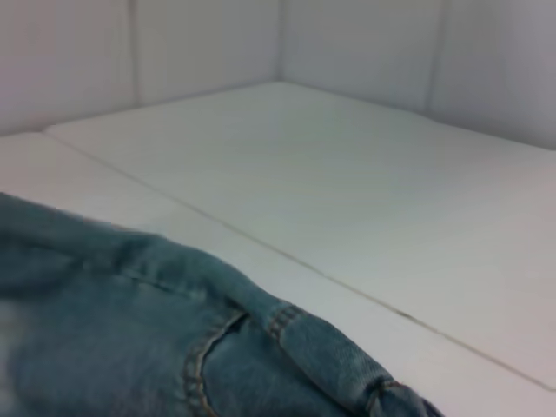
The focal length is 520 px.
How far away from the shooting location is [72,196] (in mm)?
651

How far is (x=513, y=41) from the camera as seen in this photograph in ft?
2.894

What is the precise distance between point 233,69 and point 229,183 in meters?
0.490

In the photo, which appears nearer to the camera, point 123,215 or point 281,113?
point 123,215

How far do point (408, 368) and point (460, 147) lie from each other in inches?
22.25

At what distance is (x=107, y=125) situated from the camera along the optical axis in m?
0.900

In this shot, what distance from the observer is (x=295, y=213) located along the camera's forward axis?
2.074 ft

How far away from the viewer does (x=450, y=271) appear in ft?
1.737

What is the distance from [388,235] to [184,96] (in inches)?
24.19

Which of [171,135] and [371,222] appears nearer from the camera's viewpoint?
[371,222]

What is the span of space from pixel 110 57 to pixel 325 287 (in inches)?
24.78

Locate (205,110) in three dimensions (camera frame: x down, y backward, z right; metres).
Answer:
(-0.190, -1.007, -0.149)

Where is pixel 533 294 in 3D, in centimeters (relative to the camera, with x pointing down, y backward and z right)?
(8.0, -49.9, 23.5)

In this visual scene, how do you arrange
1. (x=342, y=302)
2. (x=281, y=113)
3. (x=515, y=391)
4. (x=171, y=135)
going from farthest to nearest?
1. (x=281, y=113)
2. (x=171, y=135)
3. (x=342, y=302)
4. (x=515, y=391)

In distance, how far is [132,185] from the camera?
68.7 cm

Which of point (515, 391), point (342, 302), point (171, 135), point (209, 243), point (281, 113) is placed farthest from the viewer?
point (281, 113)

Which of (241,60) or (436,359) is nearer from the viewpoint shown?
(436,359)

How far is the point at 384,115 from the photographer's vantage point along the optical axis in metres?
1.034

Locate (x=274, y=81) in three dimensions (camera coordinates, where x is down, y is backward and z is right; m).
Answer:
(-0.301, -1.229, -0.020)

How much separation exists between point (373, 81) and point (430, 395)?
2.625 feet

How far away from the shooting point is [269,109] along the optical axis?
1033 mm

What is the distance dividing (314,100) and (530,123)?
0.421 meters

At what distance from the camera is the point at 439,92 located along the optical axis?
990 millimetres
